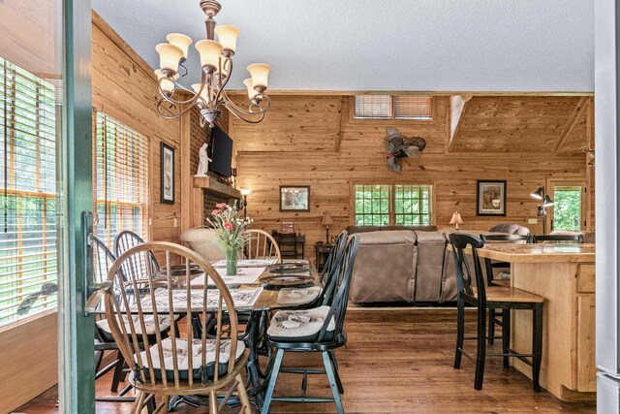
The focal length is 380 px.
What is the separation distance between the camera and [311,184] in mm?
8727

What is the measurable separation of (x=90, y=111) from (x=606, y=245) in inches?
39.4

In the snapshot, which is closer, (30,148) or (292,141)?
(30,148)

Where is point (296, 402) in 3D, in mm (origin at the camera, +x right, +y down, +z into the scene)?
(-73, 1099, 2133)

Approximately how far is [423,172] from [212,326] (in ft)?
23.1

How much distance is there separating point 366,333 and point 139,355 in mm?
2417

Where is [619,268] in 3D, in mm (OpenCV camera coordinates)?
(428, 84, 525)

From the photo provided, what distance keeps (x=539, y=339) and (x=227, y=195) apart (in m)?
5.25

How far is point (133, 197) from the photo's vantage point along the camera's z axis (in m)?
3.51

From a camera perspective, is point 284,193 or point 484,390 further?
point 284,193

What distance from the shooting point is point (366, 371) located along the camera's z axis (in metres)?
2.64

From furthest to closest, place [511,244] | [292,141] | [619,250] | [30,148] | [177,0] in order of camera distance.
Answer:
[292,141] → [511,244] → [177,0] → [30,148] → [619,250]

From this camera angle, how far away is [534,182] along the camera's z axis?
29.1 ft

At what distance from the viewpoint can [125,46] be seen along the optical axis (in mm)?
3232

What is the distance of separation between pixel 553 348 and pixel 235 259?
2.08m

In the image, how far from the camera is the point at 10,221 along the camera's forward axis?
2.22 ft

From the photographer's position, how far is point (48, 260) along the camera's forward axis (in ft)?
2.44

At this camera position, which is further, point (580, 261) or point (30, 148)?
point (580, 261)

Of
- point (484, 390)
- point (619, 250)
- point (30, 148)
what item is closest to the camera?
point (619, 250)

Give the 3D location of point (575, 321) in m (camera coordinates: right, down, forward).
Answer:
(1.54, 0.66, 2.20)

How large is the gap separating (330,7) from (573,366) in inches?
95.7

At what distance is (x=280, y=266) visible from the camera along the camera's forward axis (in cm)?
297

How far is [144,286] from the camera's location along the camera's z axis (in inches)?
89.2
